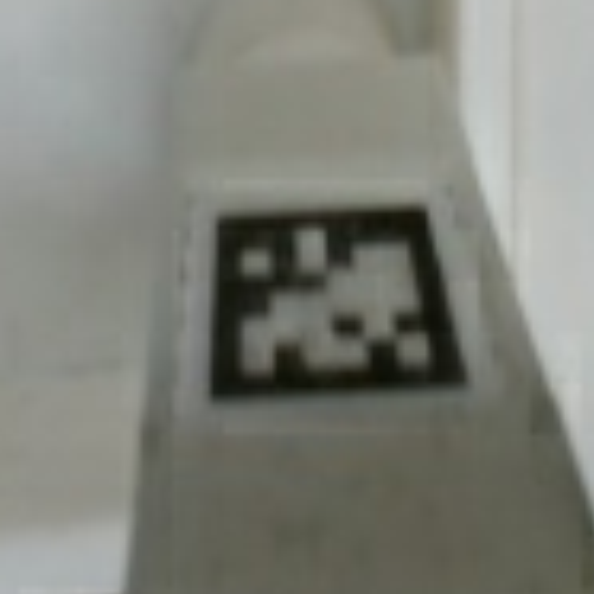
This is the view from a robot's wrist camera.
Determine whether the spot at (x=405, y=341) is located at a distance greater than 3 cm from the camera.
yes
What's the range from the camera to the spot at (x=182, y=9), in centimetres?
14.1 cm
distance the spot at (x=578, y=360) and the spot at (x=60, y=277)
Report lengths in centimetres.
7.4 cm
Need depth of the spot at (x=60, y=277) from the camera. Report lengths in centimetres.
15.0 cm
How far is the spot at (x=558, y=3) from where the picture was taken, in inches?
4.6 in
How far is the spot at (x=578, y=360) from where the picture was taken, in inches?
5.0 in
